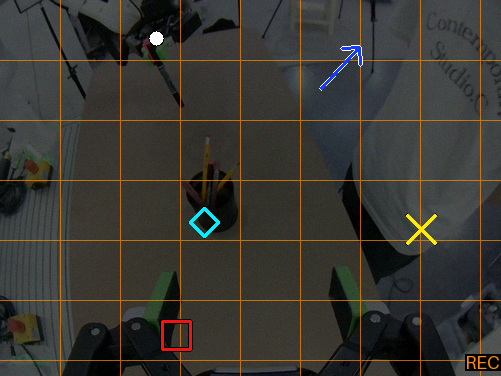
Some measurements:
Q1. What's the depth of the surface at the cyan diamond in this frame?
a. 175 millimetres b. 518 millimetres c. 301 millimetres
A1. b.

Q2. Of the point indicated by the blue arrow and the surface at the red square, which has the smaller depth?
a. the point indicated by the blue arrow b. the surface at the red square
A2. b.

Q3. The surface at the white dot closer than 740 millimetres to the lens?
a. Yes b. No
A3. a.

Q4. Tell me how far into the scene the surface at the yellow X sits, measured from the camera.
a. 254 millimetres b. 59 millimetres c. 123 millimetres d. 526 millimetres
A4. d.

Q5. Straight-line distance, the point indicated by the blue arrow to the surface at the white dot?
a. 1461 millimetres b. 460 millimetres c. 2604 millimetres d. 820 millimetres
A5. c.

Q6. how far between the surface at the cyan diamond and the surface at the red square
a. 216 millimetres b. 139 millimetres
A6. a.

